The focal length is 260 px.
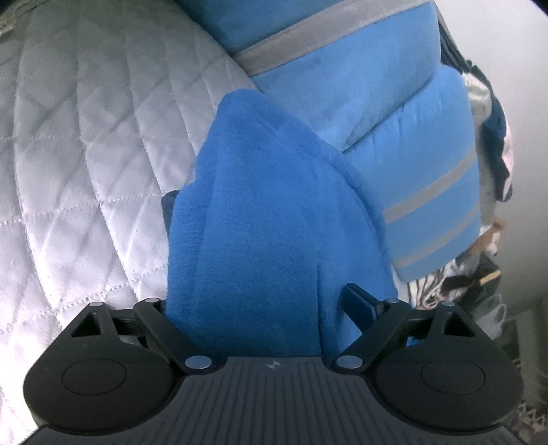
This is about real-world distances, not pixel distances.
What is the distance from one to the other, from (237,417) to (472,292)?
3.439 ft

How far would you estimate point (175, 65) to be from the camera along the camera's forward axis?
17.2 centimetres

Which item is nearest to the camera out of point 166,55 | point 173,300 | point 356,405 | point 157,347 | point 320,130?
point 356,405

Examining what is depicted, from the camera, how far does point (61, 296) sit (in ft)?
0.253

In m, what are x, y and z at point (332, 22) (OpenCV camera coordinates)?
(0.065, -0.228, 0.204)

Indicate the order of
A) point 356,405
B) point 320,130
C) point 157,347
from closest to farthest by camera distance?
point 356,405, point 157,347, point 320,130

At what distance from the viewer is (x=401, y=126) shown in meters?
0.355

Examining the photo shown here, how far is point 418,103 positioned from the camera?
0.335 metres

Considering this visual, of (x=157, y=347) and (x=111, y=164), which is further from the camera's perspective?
(x=111, y=164)

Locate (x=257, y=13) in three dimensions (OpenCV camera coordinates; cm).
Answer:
(-1.6, -22.4, 19.2)

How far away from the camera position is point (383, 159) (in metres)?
0.395

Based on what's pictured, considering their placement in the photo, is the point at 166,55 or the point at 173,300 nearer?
the point at 173,300

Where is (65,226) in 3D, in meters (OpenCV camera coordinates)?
(-0.094, -0.002, 0.087)

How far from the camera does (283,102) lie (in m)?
0.295

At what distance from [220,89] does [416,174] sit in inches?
14.90

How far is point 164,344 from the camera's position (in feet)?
0.220

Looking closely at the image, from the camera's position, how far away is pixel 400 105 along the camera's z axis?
333 mm

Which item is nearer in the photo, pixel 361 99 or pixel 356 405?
pixel 356 405

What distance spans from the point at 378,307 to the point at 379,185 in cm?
38.5

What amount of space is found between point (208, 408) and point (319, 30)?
31.3 centimetres

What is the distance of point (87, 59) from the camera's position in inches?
4.02

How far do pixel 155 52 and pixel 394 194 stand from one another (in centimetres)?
45.0

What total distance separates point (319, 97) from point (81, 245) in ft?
0.979
